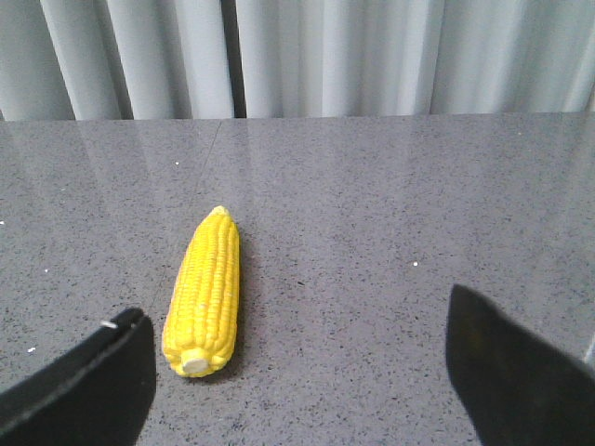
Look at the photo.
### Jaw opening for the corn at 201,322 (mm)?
47 mm

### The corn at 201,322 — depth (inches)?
11.9 in

